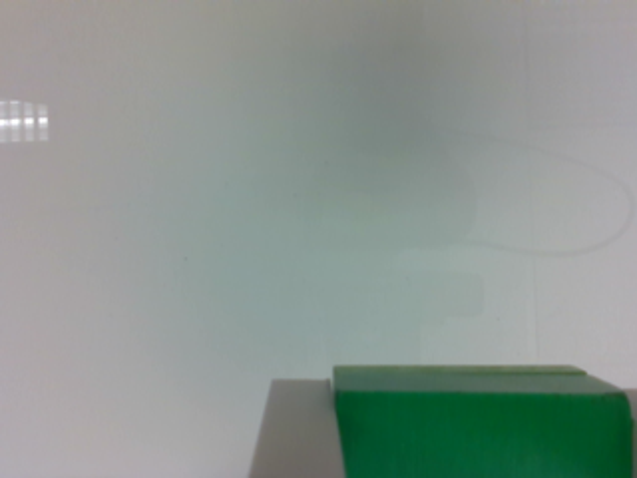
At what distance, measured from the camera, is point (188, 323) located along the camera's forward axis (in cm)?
27.8

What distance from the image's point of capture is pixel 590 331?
10.91 inches

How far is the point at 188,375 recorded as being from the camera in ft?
0.914

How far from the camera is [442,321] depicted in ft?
0.910

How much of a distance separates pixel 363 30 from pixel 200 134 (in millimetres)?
87

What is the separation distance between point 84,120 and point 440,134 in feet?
0.528

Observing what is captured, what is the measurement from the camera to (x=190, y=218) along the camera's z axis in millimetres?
278

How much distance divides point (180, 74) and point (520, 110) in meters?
0.154

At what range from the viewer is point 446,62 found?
0.276 m

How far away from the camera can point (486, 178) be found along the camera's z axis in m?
0.277

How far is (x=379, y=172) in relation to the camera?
0.277 metres

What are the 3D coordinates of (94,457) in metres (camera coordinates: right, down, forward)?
(-0.102, 0.099, 0.279)

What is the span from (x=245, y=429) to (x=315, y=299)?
2.63 inches

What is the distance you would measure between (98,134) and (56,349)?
0.326 ft

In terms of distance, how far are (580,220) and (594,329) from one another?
0.050 meters

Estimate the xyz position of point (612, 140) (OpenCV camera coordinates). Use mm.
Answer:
(131, -44, 276)

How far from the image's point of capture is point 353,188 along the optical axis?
277mm

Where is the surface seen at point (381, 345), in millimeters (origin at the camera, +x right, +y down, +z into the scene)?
(28, 49, 278)
